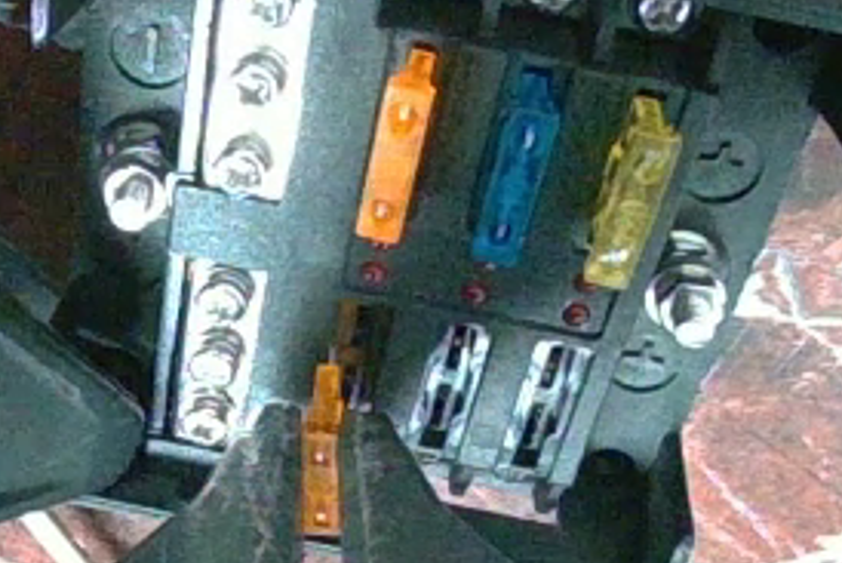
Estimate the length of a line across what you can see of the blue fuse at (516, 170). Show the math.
Actual span ≈ 2.2 cm
Edge pixels: (490, 262), (544, 73)
Span in pixels = √((544 - 490)² + (262 - 73)²) = 197 px
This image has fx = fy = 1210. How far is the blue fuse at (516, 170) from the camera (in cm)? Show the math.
Depth = focal length × actual span / span in pixels = 1210 × 2.2 / 197 = 13.5 cm
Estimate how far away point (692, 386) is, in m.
0.150
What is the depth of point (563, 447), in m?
0.152
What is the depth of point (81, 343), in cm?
15.6
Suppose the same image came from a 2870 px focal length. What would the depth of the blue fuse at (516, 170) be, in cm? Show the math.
Depth = focal length × actual span / span in pixels = 2870 × 2.2 / 197 = 32.1 cm
